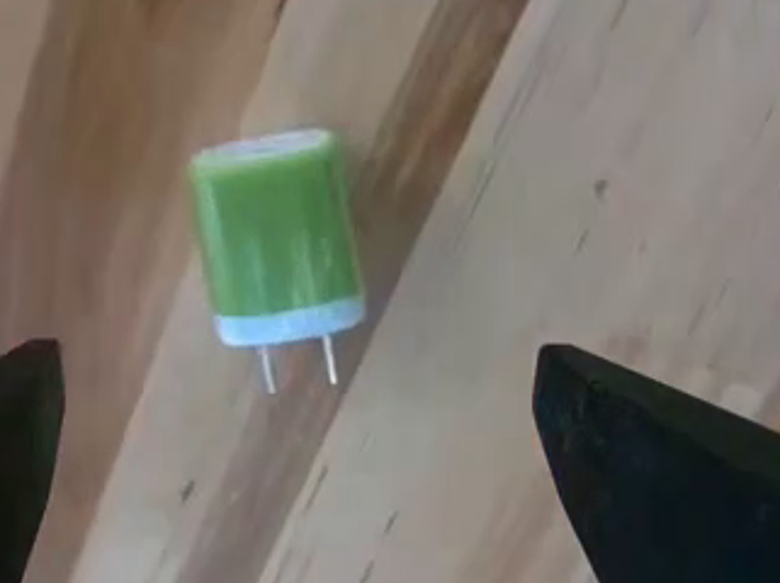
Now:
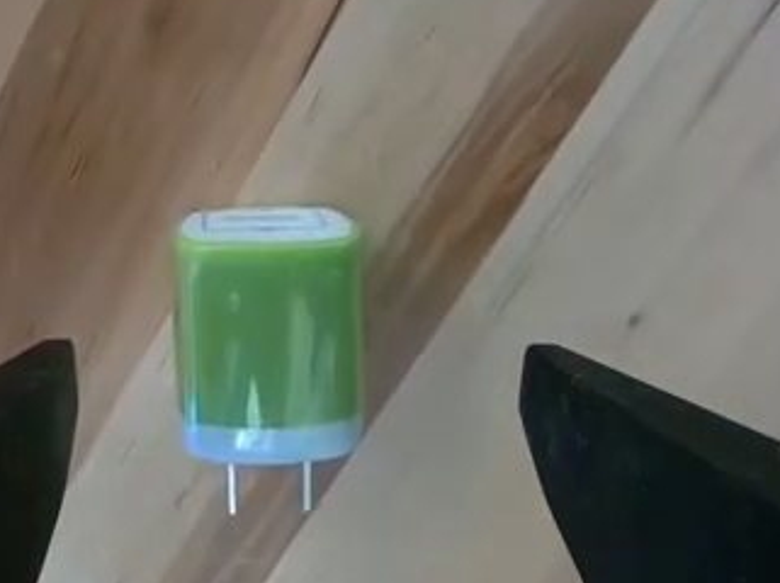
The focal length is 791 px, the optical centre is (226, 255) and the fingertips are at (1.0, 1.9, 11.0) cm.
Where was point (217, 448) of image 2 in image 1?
[247, 334]
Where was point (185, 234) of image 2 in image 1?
[196, 166]
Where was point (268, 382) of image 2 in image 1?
[279, 273]
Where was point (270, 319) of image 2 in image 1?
[273, 222]
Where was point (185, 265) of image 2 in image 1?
[199, 190]
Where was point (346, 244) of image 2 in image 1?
[327, 152]
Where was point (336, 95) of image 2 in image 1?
[308, 32]
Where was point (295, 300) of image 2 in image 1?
[290, 203]
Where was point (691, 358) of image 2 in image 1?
[655, 214]
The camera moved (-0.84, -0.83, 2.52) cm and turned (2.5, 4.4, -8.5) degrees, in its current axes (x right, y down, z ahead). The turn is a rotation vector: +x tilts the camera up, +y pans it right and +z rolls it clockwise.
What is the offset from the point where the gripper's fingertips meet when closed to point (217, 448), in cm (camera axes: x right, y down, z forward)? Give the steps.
Match in image 1: (247, 334)
Lens distortion: small
Corrected for the turn = (247, 334) rotated by (-2.5, -4.4, 8.5) degrees = (172, 367)
Parallax in y = 367 - 448 = -81 px
Pixels from centre = 367 - 255 = 112 px
Depth = (focal length * move down - pixels from centre * move ahead) / parallax = (791 * (-0.83) - 112 * 2.52) / (-81) = (-656.53 - 282.24) / (-81) = -938.77 / (-81) = 11.6 cm
Right of the camera = (x - centre x) * depth / focal length = (217 - 226) * 11.6 / 791 = -0.1 cm
Down from the camera = (y - centre y) * depth / focal length = (448 - 255) * 11.6 / 791 = 2.8 cm
From the fingertips = (right, down, depth) - fingertips = (-0.1, 2.8, 11.6) - (1.0, 1.9, 11.0) = (-1.1, 0.9, 0.6) cm
Is that point where the fingertips would close? maybe
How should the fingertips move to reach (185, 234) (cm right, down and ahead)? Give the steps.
Match in image 1: (196, 166)
Lens distortion: small
Corrected for the turn = (196, 166) rotated by (-2.5, -4.4, 8.5) degrees = (146, 192)
Parallax in y = 192 - 234 = -42 px
Pixels from centre = 192 - 255 = -63 px
Depth = (focal length * move down - pixels from centre * move ahead) / parallax = (791 * (-0.83) - (-63) * 2.52) / (-42) = (-656.53 - (-158.76)) / (-42) = -497.77 / (-42) = 11.9 cm
Right of the camera = (x - centre x) * depth / focal length = (185 - 226) * 11.9 / 791 = -0.6 cm
Down from the camera = (y - centre y) * depth / focal length = (234 - 255) * 11.9 / 791 = -0.3 cm
From the fingertips = (right, down, depth) - fingertips = (-0.6, -0.3, 11.9) - (1.0, 1.9, 11.0) = (-1.6, -2.2, 0.9) cm
Is that point where the fingertips would close? no
